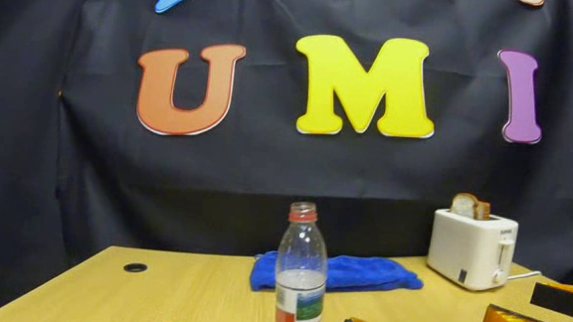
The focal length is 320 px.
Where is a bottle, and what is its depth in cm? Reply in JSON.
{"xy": [303, 254], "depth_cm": 34.1}
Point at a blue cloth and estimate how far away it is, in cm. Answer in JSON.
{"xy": [357, 272], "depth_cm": 60.2}
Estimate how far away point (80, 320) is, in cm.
40.3
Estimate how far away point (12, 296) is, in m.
0.620
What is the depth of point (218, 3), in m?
0.783
